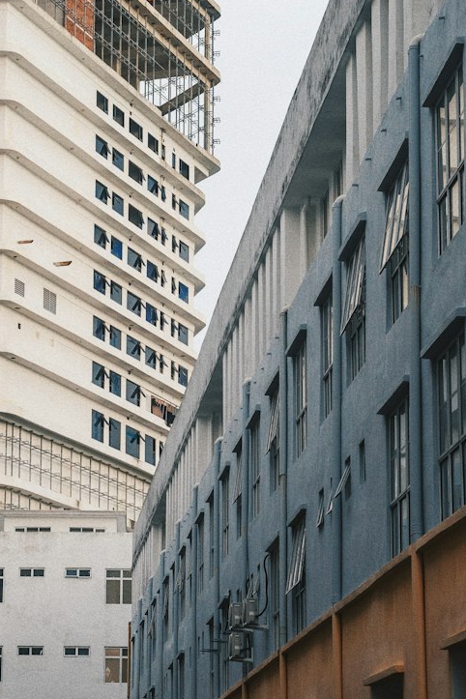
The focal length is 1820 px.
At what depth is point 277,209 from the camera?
3466 cm

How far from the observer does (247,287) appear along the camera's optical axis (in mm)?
40037

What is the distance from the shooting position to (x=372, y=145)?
25542 millimetres

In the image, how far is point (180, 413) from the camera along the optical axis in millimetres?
55134

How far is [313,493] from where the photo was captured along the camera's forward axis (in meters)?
30.3

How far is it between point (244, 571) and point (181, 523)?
13.6 m

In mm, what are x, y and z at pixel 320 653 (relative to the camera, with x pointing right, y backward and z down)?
(1357, -28454, 4720)

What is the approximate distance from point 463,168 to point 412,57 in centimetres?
282

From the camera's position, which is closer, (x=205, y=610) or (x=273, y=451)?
(x=273, y=451)

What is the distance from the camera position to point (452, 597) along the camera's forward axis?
19.9m

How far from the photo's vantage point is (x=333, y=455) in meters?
28.1

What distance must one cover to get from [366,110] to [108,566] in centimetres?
5321

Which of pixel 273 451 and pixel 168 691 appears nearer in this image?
pixel 273 451

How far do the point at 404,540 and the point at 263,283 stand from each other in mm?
15193

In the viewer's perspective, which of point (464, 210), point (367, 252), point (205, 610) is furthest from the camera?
point (205, 610)

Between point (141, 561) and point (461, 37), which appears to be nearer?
point (461, 37)

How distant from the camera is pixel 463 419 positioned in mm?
20498

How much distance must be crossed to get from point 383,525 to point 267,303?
532 inches

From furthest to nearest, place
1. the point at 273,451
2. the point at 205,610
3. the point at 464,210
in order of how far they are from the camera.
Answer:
the point at 205,610
the point at 273,451
the point at 464,210

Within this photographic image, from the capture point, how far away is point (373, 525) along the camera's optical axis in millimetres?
25135

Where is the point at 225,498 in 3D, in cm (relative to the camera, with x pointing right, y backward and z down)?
(-17, -4311, 352)

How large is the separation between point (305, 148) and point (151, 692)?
34284 millimetres

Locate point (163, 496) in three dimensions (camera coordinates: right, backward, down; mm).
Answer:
(-2323, -61145, 4934)
